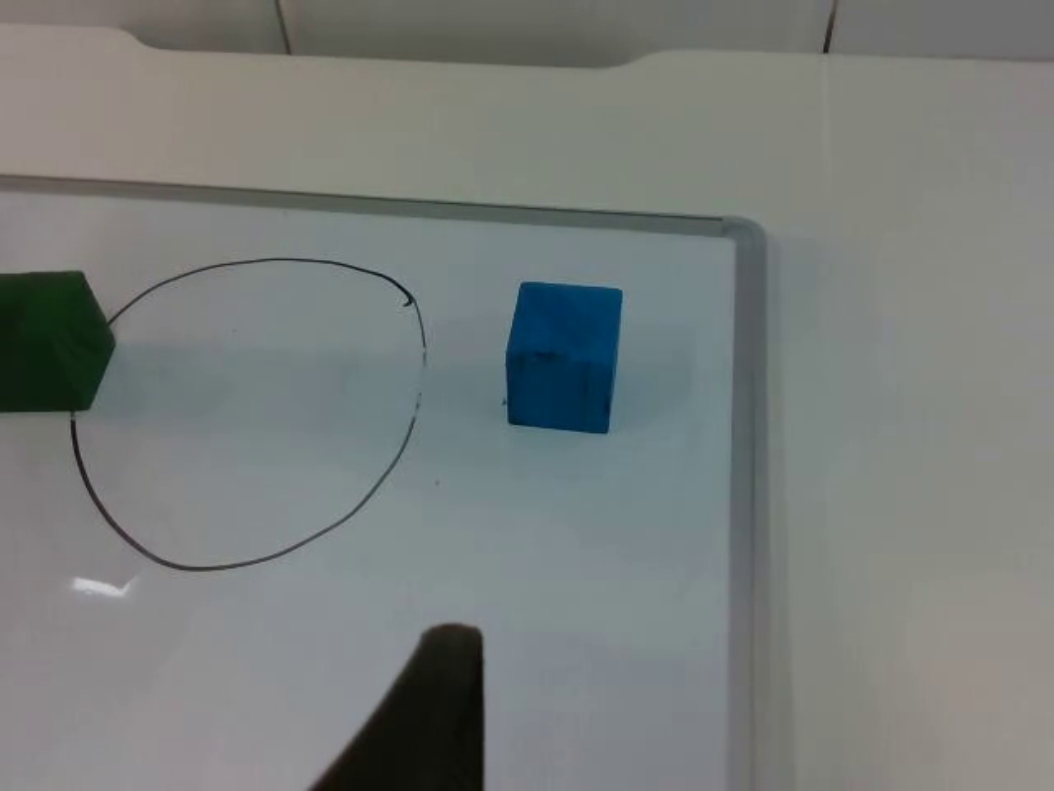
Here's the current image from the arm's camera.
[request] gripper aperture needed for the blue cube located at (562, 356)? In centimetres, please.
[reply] about 4.9 centimeters
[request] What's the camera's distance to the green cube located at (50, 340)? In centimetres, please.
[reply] about 46.3 centimeters
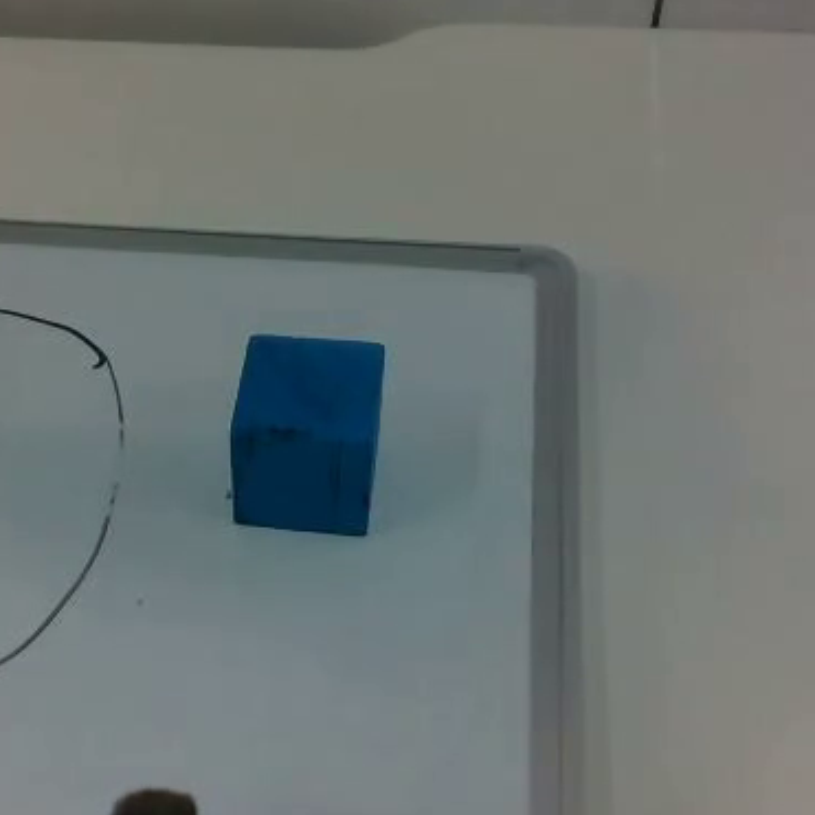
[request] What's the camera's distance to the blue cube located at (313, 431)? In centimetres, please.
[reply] about 44.1 centimeters
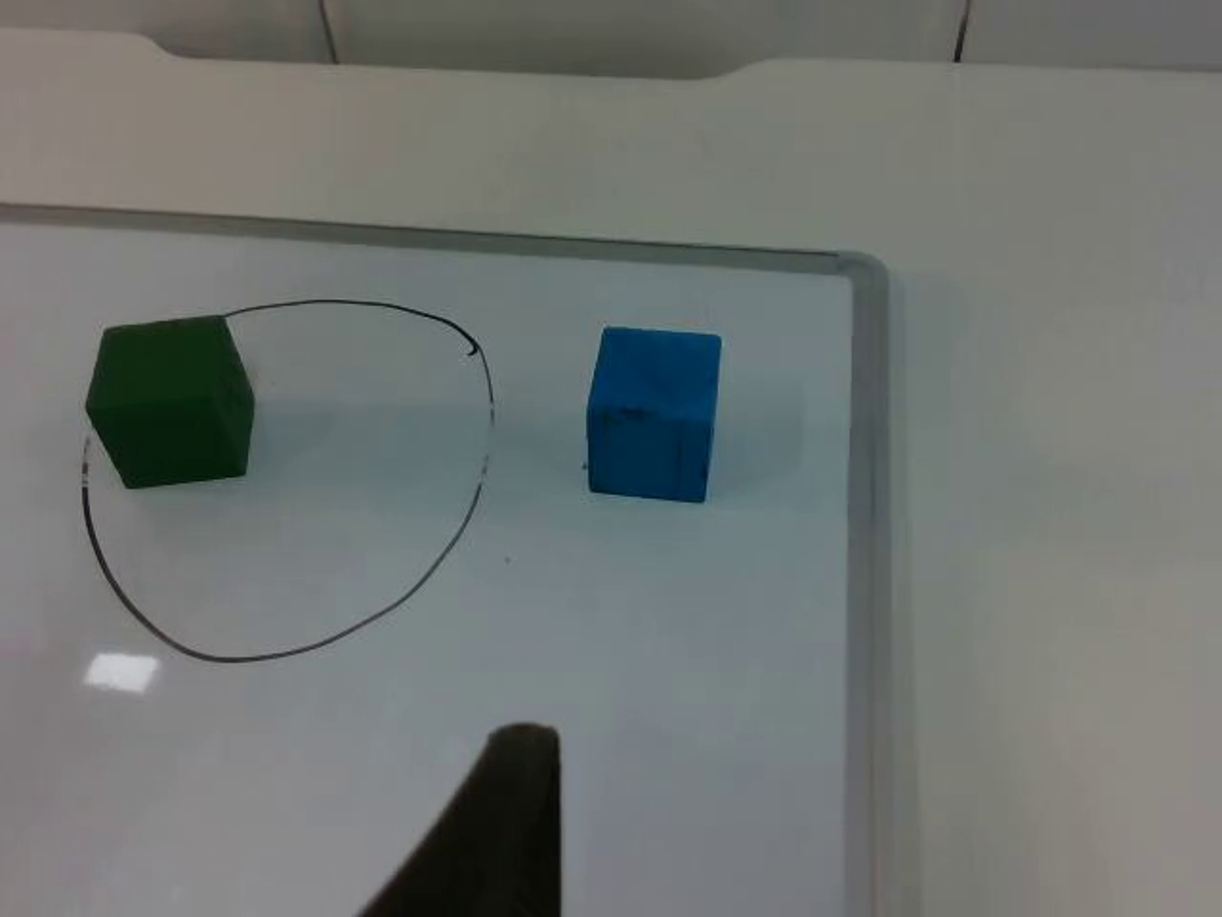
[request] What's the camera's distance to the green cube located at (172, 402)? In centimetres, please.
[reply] about 45.6 centimeters
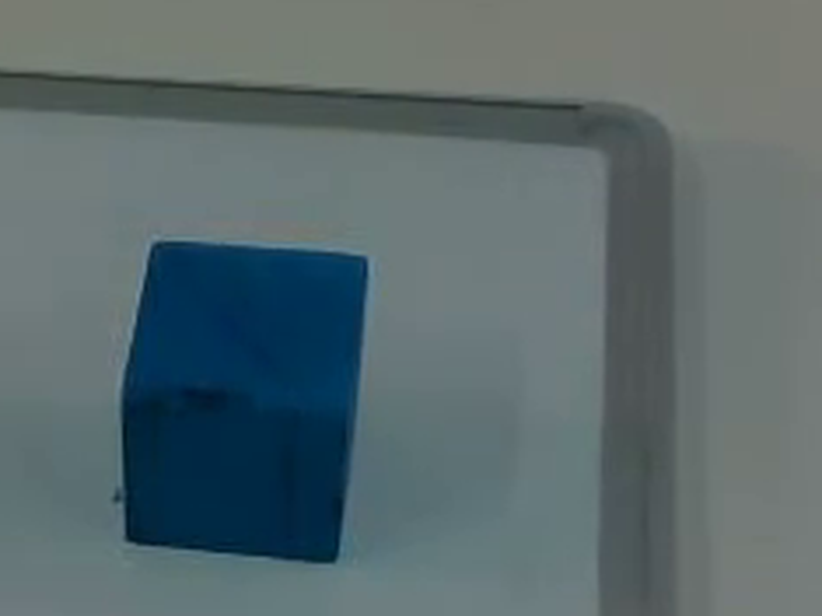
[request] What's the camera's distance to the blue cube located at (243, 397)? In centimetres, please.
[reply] about 44.2 centimeters
